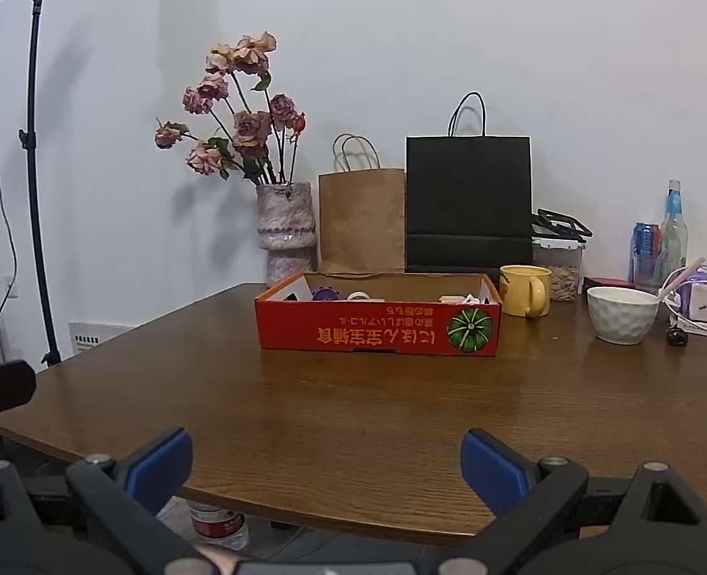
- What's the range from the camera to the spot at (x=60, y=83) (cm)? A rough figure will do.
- Estimated at 127 cm.
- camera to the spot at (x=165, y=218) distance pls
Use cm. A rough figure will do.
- It's about 124 cm away.
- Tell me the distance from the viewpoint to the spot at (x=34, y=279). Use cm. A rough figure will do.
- Its depth is about 147 cm.
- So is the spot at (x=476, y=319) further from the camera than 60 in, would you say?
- No.
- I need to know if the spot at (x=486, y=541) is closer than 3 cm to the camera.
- No.
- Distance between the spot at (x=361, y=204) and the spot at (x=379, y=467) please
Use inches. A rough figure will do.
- Somewhere around 29 in.
